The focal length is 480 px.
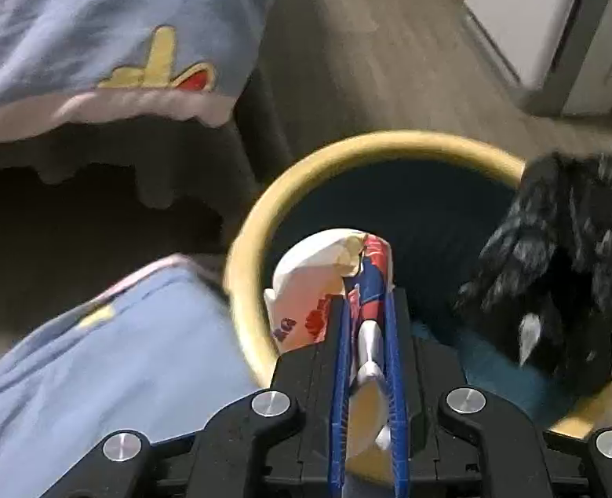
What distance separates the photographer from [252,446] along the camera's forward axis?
0.071 metres

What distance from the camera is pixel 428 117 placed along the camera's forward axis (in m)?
0.800

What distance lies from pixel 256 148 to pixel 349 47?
0.536 metres

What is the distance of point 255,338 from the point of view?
0.857 ft

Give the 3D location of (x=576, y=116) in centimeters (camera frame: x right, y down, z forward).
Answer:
(53.8, -25.7, 83.2)

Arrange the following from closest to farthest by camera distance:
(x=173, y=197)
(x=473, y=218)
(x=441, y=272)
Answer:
(x=473, y=218)
(x=441, y=272)
(x=173, y=197)

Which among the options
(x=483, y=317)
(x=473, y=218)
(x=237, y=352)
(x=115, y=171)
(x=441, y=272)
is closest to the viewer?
(x=483, y=317)

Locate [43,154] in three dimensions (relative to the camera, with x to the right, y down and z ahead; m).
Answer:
(-0.276, -0.088, 0.444)

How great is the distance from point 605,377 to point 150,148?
423 millimetres

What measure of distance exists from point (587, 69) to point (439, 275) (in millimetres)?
591

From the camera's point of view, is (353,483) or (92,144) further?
(92,144)

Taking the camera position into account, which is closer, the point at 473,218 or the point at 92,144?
the point at 473,218

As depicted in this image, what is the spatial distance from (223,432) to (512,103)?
0.922 meters

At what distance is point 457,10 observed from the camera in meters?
1.073

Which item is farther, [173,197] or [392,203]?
[173,197]

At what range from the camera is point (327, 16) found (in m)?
1.008

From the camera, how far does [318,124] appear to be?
778mm

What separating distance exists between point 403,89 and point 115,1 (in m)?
0.675

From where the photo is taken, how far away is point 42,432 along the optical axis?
0.809 feet

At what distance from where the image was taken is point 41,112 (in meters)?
0.311

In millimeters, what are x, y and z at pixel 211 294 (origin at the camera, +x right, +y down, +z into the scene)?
(-63, 31, 320)

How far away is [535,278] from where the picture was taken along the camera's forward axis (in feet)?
0.692

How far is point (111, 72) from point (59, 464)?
24.1 cm
